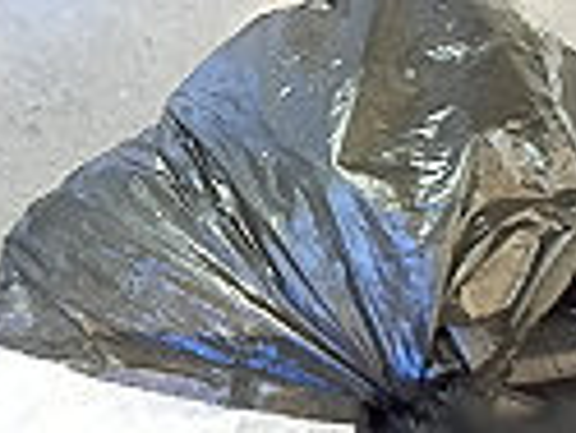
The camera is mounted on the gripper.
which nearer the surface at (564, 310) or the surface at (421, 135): the surface at (421, 135)
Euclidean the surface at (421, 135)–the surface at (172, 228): 3 inches
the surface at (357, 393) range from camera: 5 inches
